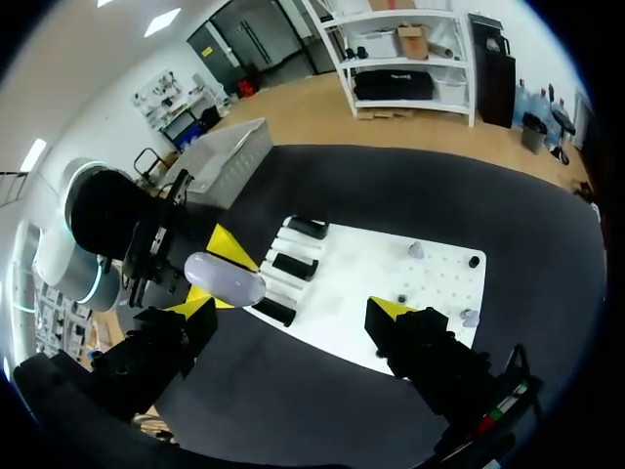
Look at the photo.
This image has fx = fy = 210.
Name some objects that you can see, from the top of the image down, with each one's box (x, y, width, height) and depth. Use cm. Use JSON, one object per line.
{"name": "black case", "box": [354, 69, 80, 31], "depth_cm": 135.0}
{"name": "white metal shelf", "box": [354, 100, 117, 15], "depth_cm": 126.2}
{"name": "white plastic basket", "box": [162, 118, 111, 91], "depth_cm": 59.6}
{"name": "white pegboard", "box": [247, 217, 239, 157], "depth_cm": 24.4}
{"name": "clear plastic knob", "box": [408, 241, 17, 18], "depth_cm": 18.7}

